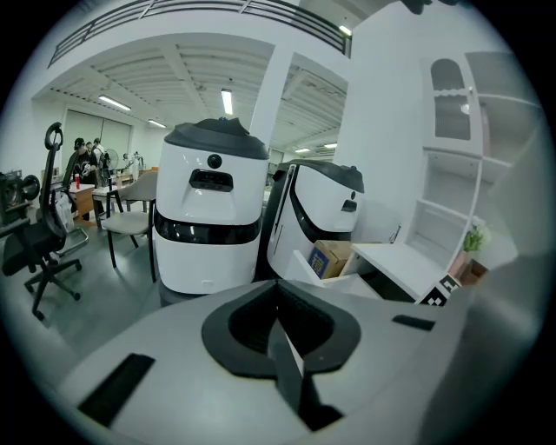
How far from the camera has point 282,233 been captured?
88.6 centimetres

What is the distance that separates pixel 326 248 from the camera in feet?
1.692

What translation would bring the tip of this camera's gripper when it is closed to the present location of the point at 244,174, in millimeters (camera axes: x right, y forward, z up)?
(-140, 398, 239)

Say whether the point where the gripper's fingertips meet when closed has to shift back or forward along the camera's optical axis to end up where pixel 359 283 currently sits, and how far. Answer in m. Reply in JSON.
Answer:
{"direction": "forward", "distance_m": 0.311}

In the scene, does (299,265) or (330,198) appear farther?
(330,198)

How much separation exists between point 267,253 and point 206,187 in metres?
0.727

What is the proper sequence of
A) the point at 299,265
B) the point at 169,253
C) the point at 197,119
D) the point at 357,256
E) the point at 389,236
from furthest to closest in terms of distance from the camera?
the point at 197,119 → the point at 389,236 → the point at 169,253 → the point at 357,256 → the point at 299,265

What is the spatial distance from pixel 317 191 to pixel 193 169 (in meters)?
0.619

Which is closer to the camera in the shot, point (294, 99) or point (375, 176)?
point (375, 176)

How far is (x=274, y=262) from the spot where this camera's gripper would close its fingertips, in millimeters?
877

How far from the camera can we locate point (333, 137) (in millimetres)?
3196

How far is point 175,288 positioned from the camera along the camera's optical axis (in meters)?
0.547

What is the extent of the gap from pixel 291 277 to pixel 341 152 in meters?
1.467

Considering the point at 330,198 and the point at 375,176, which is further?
the point at 375,176

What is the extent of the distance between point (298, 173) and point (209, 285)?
84.0 centimetres

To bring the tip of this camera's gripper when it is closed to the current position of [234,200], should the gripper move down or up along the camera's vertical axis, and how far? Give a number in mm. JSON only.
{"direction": "up", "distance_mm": 135}

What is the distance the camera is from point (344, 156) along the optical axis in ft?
4.021

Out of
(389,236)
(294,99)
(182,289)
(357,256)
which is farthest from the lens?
(294,99)

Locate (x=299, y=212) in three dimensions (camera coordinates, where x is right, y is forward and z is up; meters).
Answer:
(0.136, 0.792, 0.046)

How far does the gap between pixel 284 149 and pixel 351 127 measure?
387.4cm

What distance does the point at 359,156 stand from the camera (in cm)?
104.2

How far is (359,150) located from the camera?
1041 millimetres

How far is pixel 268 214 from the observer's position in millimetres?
1093

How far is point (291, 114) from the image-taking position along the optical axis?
2.768 metres

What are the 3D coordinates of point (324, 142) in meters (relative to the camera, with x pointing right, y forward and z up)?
(1.504, 3.665, 2.474)

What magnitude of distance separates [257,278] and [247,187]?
27.85 inches

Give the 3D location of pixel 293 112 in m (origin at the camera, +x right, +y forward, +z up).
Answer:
(0.395, 2.658, 2.626)
